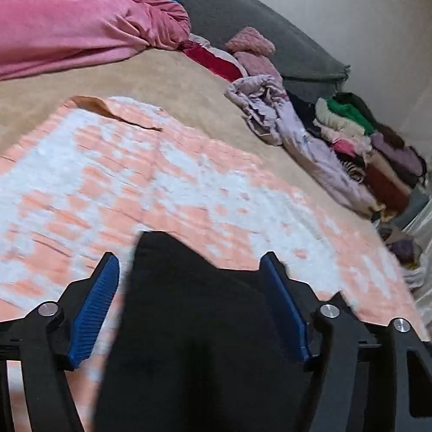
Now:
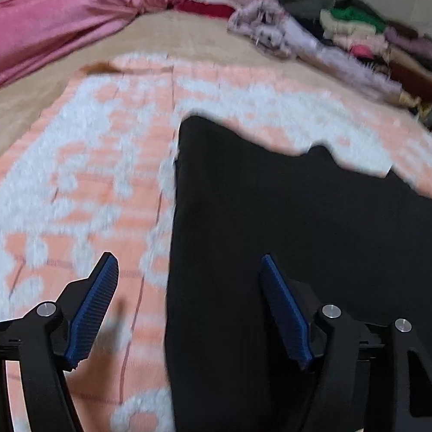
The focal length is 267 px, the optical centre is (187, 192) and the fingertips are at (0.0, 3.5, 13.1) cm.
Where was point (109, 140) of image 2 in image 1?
[76, 202]
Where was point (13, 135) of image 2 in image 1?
out of view
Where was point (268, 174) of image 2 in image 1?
[221, 294]
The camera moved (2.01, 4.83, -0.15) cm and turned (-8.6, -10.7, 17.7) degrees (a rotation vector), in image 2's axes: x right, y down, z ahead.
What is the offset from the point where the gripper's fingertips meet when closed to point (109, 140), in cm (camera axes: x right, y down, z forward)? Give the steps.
Same point in image 1: (76, 202)
Lens distortion: too large to triangulate
Depth ≈ 24.5 cm
Right of the camera ≈ -7.5 cm
Down from the camera ≈ -5.0 cm
From the fingertips = (right, down, depth) - fingertips = (-7.5, -5.0, 24.5) - (0.0, 3.5, 13.1) = (-7.5, -8.5, 11.4) cm
Would closing now pinch that exact spot? no
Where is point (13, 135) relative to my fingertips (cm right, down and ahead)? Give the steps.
Same point in image 1: out of view, so can't triangulate
Depth ≈ 23.8 cm
Right of the camera ≈ -18.8 cm
Down from the camera ≈ -6.2 cm
From the fingertips = (right, down, depth) - fingertips = (-18.8, -6.2, 23.8) - (0.0, 3.5, 13.1) = (-18.8, -9.7, 10.7) cm
Would closing now pinch that exact spot? no
